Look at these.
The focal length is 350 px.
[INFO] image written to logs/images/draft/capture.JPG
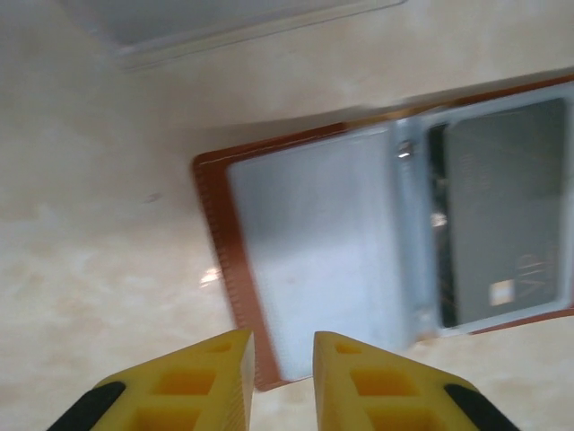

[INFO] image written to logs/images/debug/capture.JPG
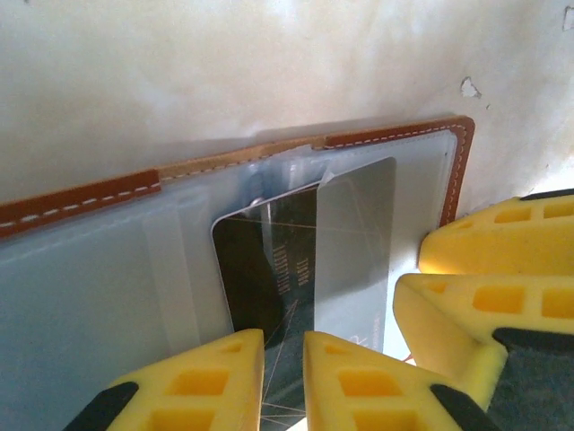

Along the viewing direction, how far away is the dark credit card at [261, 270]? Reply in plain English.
It's roughly 9.2 centimeters from the lens.
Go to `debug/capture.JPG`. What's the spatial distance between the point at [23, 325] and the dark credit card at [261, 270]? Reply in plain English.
Straight line: 5.2 centimeters.
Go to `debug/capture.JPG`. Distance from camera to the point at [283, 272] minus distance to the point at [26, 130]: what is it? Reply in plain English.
Around 3.6 centimeters deeper.
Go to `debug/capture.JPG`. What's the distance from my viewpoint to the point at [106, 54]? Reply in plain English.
I'd estimate 6.2 centimeters.
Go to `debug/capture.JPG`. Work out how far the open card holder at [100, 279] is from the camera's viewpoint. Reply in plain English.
Roughly 7.4 centimeters.
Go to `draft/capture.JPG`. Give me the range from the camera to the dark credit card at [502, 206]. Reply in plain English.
It's 13.5 centimeters away.
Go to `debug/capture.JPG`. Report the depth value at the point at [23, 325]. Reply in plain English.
It's 6.9 centimeters away.
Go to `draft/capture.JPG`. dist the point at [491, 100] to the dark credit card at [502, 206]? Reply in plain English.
roughly 4.0 centimeters
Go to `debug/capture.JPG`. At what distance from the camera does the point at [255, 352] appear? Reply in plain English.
It's 7.8 centimeters away.
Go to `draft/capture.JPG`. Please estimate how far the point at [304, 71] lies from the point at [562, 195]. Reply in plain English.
Roughly 11.2 centimeters in a straight line.
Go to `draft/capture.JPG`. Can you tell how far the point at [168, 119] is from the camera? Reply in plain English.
The camera is 13.1 centimeters from the point at [168, 119].
